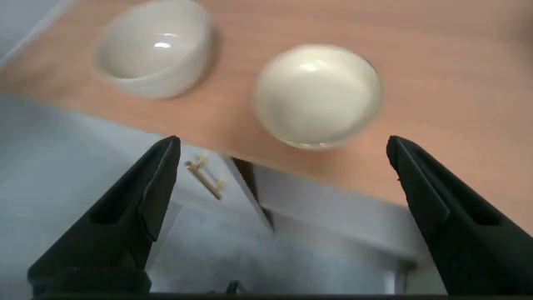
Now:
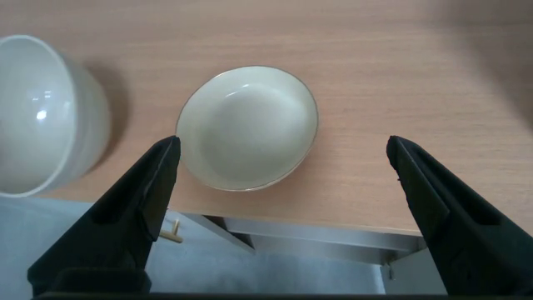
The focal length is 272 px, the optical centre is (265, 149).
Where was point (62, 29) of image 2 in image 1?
out of view
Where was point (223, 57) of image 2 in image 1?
[301, 37]
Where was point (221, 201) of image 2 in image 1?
[280, 154]
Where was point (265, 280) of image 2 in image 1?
[277, 265]
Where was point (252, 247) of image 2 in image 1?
[273, 229]
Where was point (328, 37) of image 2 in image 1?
[402, 34]
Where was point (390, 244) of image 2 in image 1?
[412, 252]
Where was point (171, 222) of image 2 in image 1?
[215, 179]
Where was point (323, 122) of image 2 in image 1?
[383, 106]
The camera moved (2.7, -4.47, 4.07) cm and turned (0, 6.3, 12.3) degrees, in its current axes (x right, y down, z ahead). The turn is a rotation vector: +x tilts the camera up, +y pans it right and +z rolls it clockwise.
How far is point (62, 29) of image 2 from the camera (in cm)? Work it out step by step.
Match in image 1: out of view, so can't triangulate
Depth by eye ≈ 43.7 cm
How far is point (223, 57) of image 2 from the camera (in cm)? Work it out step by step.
Match in image 1: (301, 37)
Lens distortion: small
With the camera's turn undone = (301, 37) rotated by (0, -6.3, -12.3) degrees = (247, 36)
Parallax in x = 247 - 223 = 24 px
Pixels from centre = 247 - 265 = -18 px
Depth = (focal length * move right - pixels from centre * move ahead) / parallax = (272 * 2.7 - (-18) * 4.07) / 24 = (734.4 - (-73.26)) / 24 = 807.66 / 24 = 33.7 cm
